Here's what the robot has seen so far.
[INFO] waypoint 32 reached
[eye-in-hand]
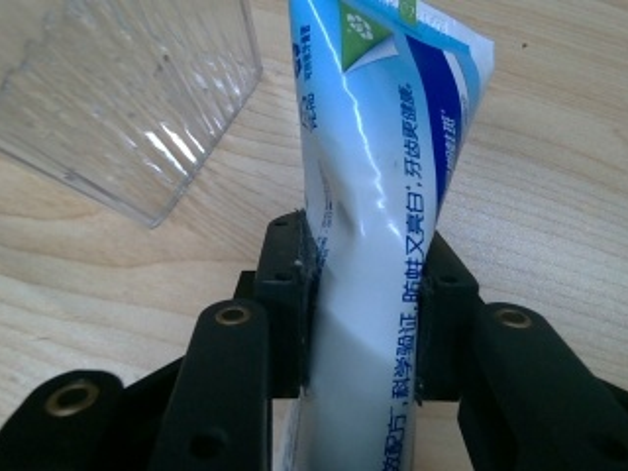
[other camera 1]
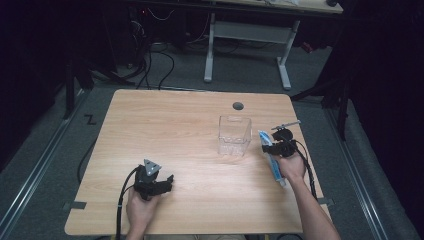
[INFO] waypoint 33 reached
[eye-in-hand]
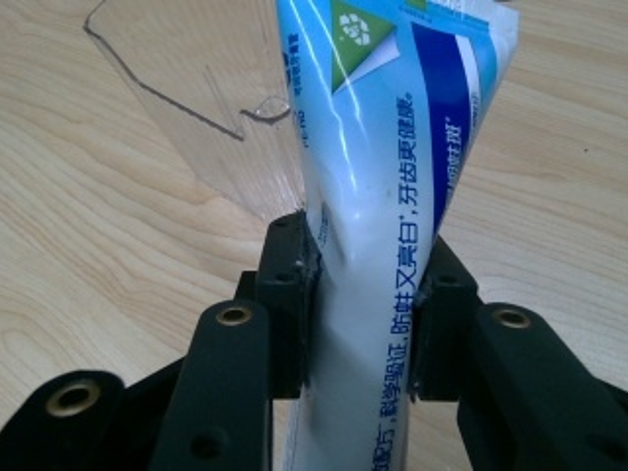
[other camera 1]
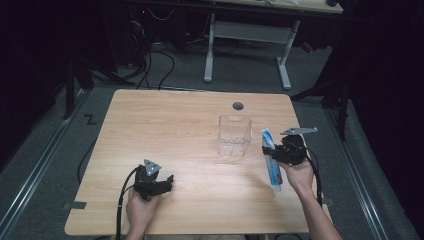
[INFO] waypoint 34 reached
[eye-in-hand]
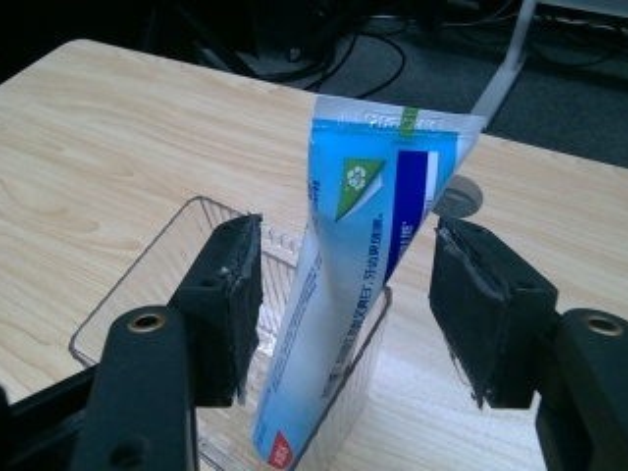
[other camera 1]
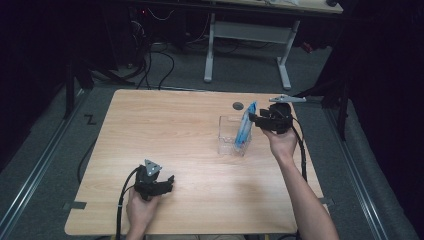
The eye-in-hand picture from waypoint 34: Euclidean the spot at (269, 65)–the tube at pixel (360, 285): 163.2 cm
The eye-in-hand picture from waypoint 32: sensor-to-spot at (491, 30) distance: 16.5 cm
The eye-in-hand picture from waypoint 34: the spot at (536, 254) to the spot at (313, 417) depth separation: 15.4 cm
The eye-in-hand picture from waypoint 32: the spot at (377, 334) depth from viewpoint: 7.8 cm
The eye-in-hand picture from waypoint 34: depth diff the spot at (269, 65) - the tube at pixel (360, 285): 148.3 cm
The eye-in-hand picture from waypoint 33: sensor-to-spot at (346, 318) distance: 7.9 cm
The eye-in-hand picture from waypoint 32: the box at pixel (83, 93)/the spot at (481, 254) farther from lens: the spot at (481, 254)
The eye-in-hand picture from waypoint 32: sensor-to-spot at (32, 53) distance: 7.9 cm
